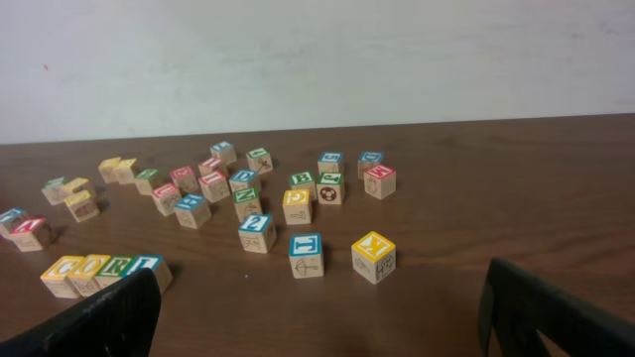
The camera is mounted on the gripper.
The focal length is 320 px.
Sweeping sideways from the photo's centre, which direction gets you to the edge without ever passing the blue-edged cube at (192, 211), right or left?
right

If a strip of tape covers one side edge of the picture far enough to hide the yellow block at (373, 246) but not the blue-edged cube at (192, 211), which edge is it on: left or right?
right

